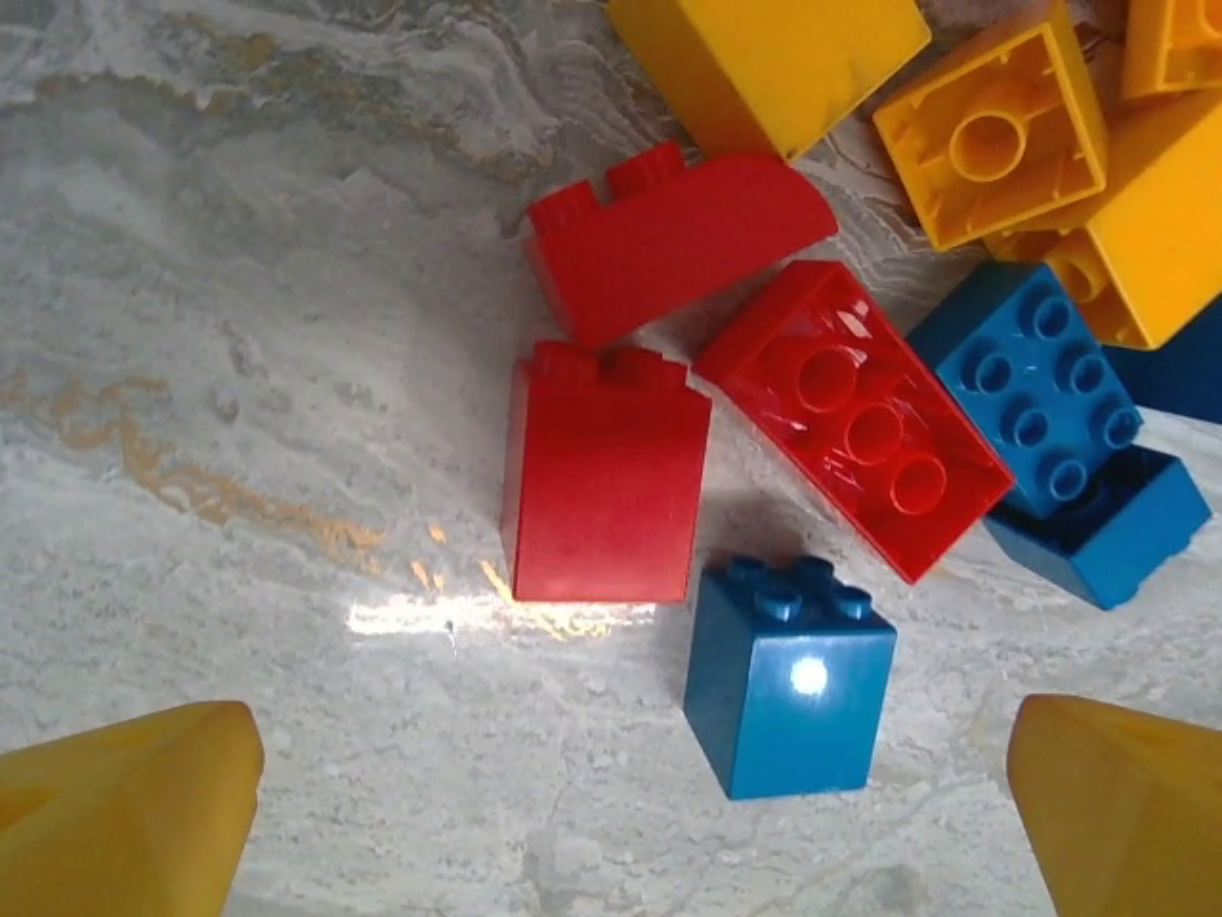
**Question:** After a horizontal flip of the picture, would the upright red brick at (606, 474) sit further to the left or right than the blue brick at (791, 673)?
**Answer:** right

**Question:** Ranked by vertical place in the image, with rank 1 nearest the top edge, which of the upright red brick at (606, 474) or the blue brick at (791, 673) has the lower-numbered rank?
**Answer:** the upright red brick

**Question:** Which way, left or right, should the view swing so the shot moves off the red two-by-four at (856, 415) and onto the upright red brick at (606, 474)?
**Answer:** left

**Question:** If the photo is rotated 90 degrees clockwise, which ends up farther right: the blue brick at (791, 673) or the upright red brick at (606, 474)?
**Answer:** the upright red brick

